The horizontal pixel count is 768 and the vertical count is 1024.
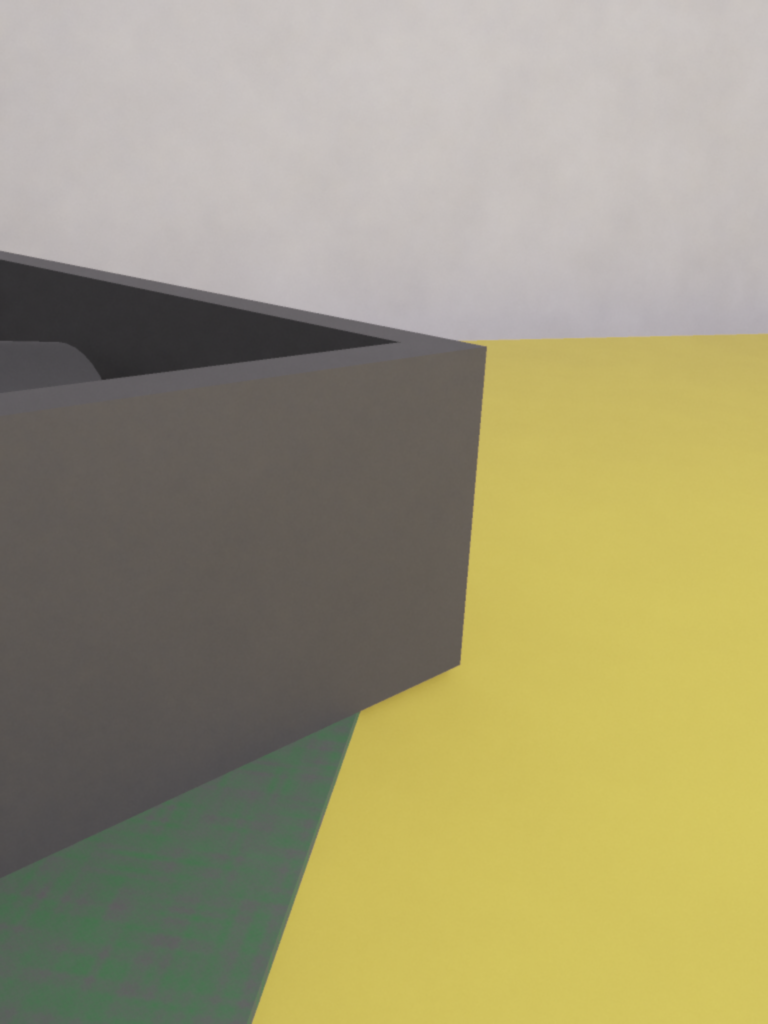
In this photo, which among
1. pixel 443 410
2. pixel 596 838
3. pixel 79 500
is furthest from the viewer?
pixel 443 410

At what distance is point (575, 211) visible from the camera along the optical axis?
0.814 m

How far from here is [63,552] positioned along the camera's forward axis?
0.168m

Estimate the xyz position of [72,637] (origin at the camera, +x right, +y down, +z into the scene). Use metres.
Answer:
(-0.049, 0.020, 0.174)

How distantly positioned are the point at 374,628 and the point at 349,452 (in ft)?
0.135

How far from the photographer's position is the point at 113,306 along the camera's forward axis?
303mm

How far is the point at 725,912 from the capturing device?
7.14 inches

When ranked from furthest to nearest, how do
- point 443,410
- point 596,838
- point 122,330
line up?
point 122,330
point 443,410
point 596,838

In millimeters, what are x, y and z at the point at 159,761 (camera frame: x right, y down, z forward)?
(-40, 44, 194)

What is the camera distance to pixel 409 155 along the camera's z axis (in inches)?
29.37

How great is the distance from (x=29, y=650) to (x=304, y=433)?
6.2cm

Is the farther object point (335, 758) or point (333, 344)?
point (333, 344)

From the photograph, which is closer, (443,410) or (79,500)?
(79,500)

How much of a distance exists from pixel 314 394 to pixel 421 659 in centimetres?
7.4

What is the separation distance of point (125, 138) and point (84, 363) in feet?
1.430

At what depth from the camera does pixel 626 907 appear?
181 millimetres

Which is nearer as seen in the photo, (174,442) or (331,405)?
(174,442)

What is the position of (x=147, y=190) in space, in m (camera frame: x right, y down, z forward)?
(-0.147, -0.199, 0.681)

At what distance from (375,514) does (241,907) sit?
81 mm

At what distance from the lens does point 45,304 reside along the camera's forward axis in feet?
1.070

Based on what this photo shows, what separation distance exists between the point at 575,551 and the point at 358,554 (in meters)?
0.141

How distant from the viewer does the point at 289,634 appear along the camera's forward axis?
21.1 cm

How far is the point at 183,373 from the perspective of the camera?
0.623ft
